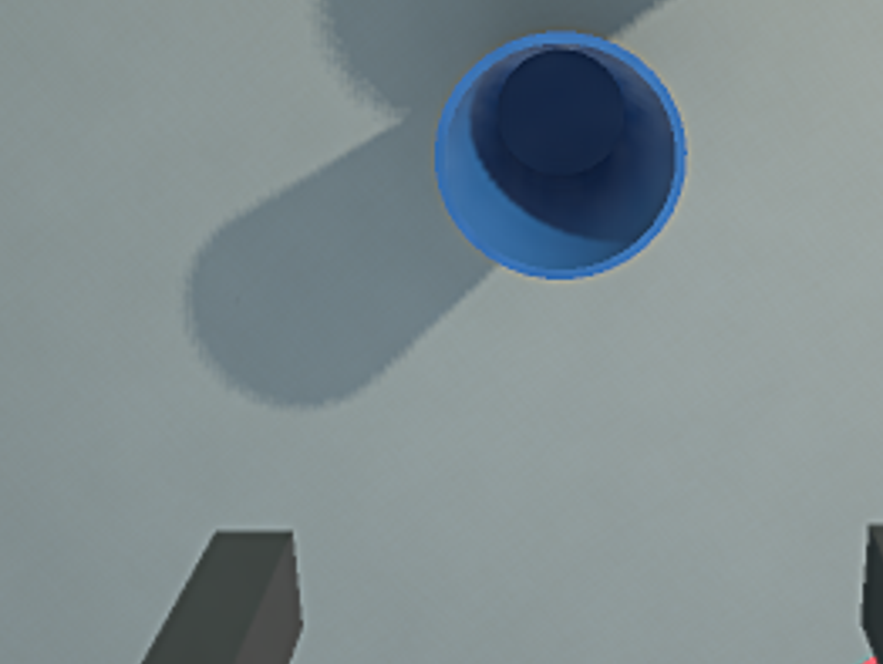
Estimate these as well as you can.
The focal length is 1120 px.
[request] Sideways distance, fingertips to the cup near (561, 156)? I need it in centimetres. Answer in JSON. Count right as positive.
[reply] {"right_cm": -0.5}
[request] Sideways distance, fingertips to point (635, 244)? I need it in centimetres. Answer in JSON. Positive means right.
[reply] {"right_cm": 1.7}
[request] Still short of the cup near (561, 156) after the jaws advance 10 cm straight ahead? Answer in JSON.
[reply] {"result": true}
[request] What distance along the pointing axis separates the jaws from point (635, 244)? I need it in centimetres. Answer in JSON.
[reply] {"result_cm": 19.2}
